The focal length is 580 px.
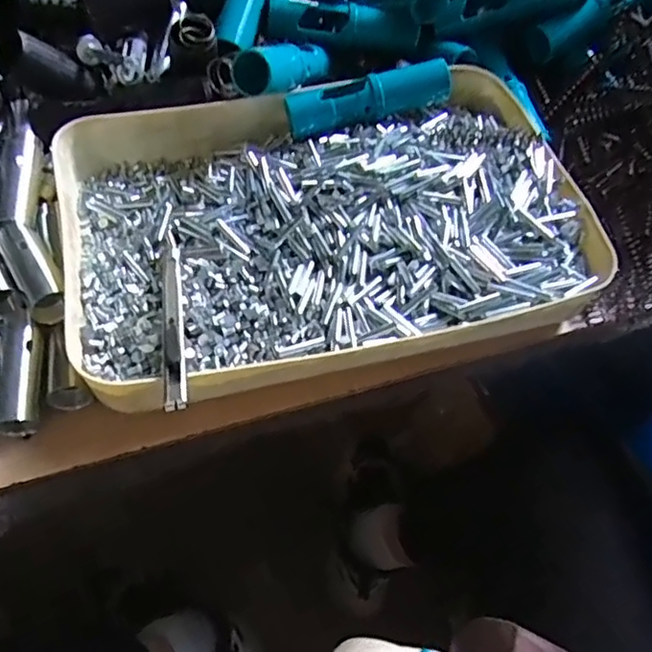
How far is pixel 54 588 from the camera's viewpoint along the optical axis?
0.626m

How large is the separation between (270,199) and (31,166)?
15.8 centimetres

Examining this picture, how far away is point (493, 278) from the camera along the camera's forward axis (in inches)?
13.52

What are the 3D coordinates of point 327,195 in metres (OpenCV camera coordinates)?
(0.001, -0.085, 0.376)

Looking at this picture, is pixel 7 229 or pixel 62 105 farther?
pixel 62 105

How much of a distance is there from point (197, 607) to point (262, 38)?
0.641 metres

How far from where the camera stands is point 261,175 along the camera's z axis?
1.285 ft

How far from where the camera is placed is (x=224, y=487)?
0.774 m

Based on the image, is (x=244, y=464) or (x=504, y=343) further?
(x=244, y=464)

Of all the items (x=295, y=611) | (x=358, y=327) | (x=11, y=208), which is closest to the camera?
(x=358, y=327)

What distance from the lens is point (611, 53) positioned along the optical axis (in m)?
0.464

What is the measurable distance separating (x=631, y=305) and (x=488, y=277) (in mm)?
124

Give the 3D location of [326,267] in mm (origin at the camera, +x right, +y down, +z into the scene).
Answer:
(0, -36, 351)

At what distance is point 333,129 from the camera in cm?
42.4

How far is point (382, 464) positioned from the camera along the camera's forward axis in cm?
83.6

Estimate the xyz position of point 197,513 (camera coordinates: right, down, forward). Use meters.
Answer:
(-0.170, 0.248, 0.764)

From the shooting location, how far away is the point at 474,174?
0.381m

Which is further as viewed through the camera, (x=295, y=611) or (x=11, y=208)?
(x=295, y=611)

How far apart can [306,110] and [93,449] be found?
0.870 feet

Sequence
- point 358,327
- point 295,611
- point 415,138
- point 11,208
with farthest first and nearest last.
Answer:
point 295,611 → point 415,138 → point 11,208 → point 358,327

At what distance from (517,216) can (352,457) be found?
1.910 feet

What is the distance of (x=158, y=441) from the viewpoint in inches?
12.74

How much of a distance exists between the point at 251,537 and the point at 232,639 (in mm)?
121
